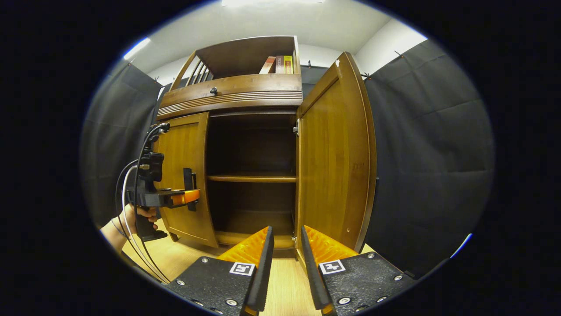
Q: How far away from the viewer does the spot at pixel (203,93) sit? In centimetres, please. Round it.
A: 37
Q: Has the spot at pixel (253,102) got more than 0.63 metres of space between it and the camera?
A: No.
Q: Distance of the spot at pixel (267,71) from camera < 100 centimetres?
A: Yes.
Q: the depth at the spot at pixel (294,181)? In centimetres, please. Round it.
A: 41
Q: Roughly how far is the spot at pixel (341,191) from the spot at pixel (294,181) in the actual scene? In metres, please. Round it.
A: 0.26
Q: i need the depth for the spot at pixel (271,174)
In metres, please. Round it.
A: 0.49
